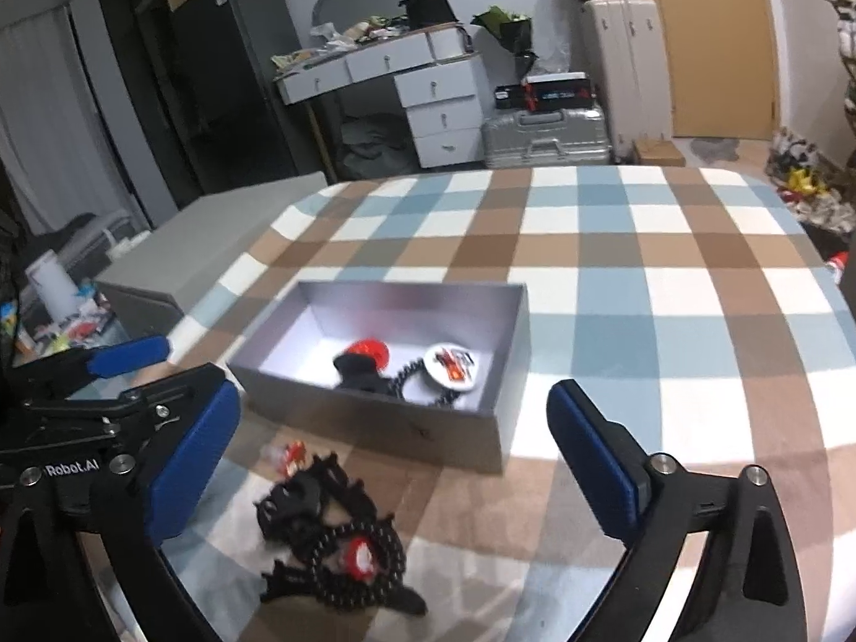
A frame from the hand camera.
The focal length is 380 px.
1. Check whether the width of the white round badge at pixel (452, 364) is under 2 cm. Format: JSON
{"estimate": false}
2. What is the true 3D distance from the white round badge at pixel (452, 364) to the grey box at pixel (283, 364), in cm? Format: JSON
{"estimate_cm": 13.2}
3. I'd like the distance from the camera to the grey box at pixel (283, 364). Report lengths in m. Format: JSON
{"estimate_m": 0.288}
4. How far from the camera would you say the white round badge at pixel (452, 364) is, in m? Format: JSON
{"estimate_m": 0.251}
